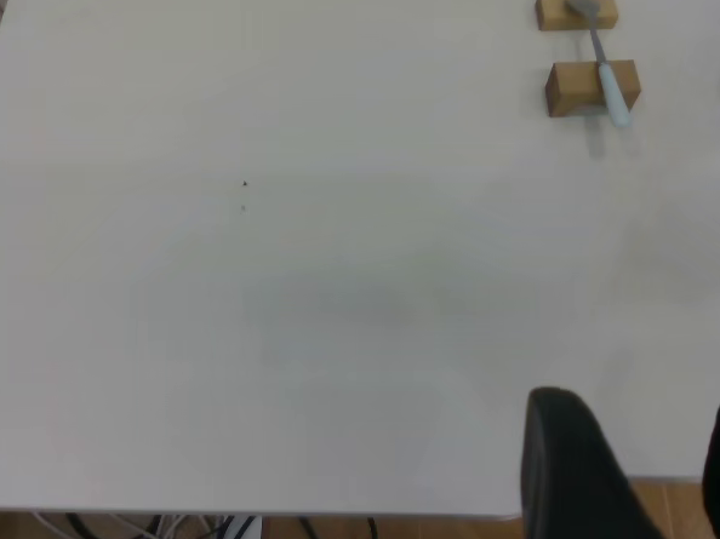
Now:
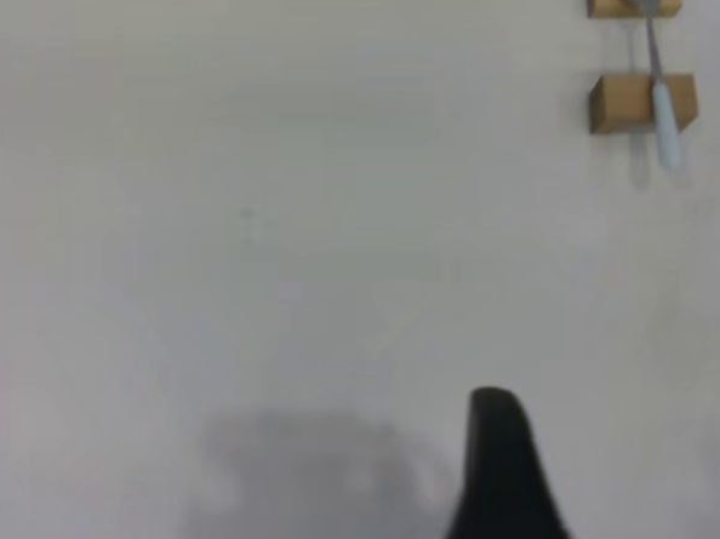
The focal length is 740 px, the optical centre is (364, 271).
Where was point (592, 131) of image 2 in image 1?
[550, 114]
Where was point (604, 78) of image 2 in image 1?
[555, 65]
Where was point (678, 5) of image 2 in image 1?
[615, 16]
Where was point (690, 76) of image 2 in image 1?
[631, 62]
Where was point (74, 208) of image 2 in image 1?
[84, 187]
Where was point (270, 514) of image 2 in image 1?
[265, 448]
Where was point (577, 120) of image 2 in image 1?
[536, 107]
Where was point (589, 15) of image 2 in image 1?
[540, 28]
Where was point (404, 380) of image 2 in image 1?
[391, 324]
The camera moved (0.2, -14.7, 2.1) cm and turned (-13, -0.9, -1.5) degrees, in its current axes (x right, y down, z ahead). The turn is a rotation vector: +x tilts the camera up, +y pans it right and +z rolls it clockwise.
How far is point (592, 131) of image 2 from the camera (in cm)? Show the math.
Match in image 1: (550, 114)
Lens distortion: small
Corrected for the turn = (550, 114) rotated by (13, 0.9, 1.5) degrees = (584, -69)
Shift in y = -69 - 131 = -200 px
Pixels from centre = -69 - 271 = -340 px
Depth = (focal length * move down - pixels from centre * move ahead) / shift = (740 * (-14.7) - (-340) * 2.1) / (-200) = (-10878 - (-714)) / (-200) = -10164 / (-200) = 50.8 cm
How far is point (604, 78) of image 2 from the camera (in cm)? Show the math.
Match in image 1: (555, 65)
Lens distortion: small
Corrected for the turn = (555, 65) rotated by (13, 0.9, 1.5) degrees = (595, -127)
Shift in y = -127 - 78 = -205 px
Pixels from centre = -127 - 271 = -398 px
Depth = (focal length * move down - pixels from centre * move ahead) / shift = (740 * (-14.7) - (-398) * 2.1) / (-205) = (-10878 - (-835.8)) / (-205) = -10042.2 / (-205) = 49.0 cm
